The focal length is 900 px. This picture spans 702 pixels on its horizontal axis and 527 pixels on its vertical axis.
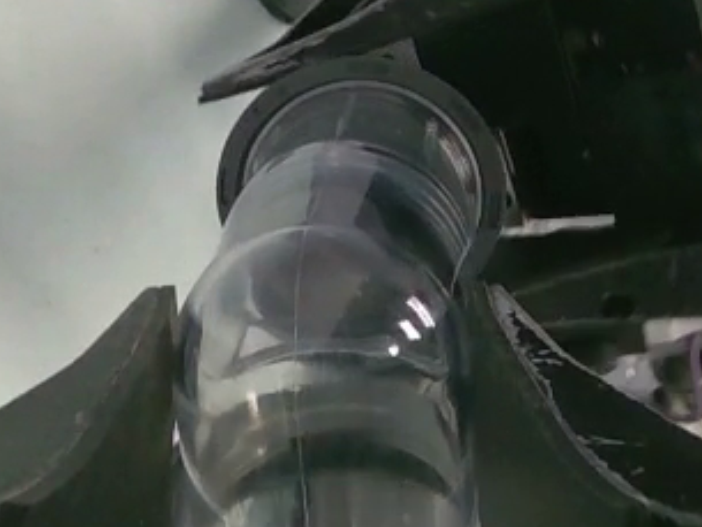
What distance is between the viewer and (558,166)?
23.2 cm

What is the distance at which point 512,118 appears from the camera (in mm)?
232

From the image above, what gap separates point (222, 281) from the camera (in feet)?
0.425

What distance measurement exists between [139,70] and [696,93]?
0.332 meters

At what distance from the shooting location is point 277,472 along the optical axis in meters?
0.114

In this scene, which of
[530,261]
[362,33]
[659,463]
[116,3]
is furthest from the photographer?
[116,3]

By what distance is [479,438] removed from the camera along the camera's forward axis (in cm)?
12.8

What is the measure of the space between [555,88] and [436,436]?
13.1cm

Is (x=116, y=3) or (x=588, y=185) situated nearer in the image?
(x=588, y=185)

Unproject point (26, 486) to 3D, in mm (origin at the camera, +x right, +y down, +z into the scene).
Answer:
(-26, 18, 73)

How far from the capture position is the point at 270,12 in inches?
22.89

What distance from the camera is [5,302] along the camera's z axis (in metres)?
0.375

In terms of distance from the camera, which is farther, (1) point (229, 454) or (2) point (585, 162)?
(2) point (585, 162)

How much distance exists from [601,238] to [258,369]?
135 millimetres

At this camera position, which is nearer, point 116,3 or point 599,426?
point 599,426

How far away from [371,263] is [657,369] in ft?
2.571

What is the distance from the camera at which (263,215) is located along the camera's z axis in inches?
5.72

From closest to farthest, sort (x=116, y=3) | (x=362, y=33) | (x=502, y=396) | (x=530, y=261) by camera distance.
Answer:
(x=502, y=396), (x=362, y=33), (x=530, y=261), (x=116, y=3)

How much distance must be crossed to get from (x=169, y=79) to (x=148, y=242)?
0.326ft

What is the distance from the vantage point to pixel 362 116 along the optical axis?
18.3cm

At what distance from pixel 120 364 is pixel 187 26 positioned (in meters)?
0.435

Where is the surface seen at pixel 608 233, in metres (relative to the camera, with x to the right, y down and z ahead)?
(0.064, -0.008, 0.227)

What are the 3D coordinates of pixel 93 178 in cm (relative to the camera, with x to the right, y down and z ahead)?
(-12.3, -4.1, 42.9)
